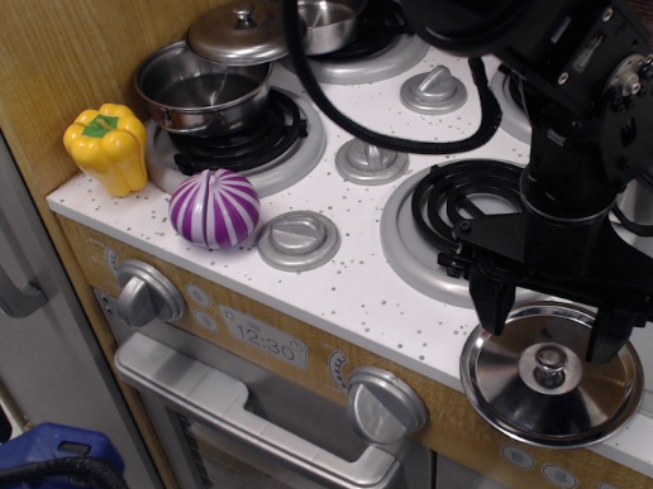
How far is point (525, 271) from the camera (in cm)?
36.6
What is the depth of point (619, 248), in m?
0.348
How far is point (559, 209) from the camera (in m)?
0.306
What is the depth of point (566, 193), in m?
0.300
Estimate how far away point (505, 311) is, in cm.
40.1
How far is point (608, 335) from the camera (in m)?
0.358
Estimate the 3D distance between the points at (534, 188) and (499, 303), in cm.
8.1
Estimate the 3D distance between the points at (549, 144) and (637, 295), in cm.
9.3
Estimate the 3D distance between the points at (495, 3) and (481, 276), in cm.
18.7
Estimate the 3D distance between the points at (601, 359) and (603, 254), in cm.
6.0
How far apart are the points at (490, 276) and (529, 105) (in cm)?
9.4
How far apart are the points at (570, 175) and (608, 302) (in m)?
0.085
